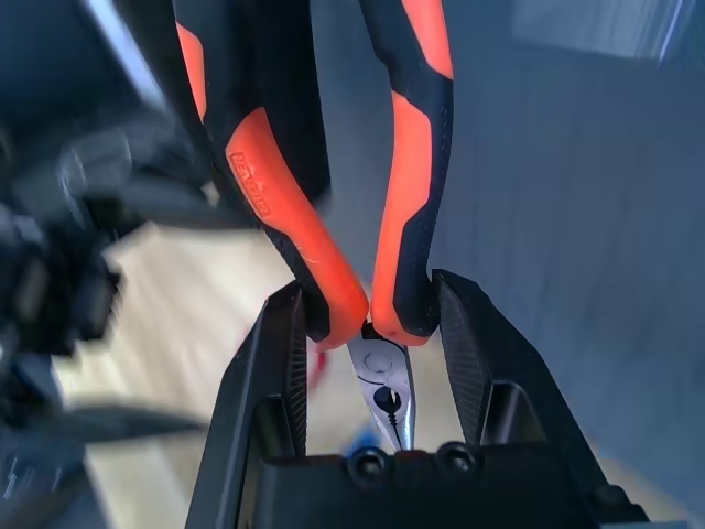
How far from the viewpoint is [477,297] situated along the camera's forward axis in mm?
106

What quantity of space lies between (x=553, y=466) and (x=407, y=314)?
0.184 feet

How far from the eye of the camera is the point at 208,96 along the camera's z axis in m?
0.09

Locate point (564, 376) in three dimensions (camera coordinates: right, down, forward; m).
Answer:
(0.159, 0.082, 0.314)

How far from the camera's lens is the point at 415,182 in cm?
9.5

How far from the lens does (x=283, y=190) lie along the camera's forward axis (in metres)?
0.10

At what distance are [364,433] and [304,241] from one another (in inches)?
10.70

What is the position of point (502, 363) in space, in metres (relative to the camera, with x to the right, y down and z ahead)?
(0.030, 0.019, 0.084)

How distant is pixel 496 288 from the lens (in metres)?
0.31

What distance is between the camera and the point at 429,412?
1.103ft

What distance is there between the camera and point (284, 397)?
0.08m

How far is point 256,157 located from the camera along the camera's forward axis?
0.09 metres

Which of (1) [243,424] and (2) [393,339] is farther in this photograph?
(2) [393,339]

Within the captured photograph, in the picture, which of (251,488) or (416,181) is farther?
(416,181)

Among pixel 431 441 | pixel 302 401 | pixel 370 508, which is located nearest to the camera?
pixel 370 508

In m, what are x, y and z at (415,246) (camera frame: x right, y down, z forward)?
(0.016, -0.004, 0.103)

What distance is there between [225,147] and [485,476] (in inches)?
3.08

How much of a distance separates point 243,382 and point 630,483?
323 mm

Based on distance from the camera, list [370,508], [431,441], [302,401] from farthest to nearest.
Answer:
[431,441] → [302,401] → [370,508]

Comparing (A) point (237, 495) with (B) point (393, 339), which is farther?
(B) point (393, 339)

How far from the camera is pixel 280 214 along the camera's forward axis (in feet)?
0.33

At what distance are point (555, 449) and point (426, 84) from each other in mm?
68
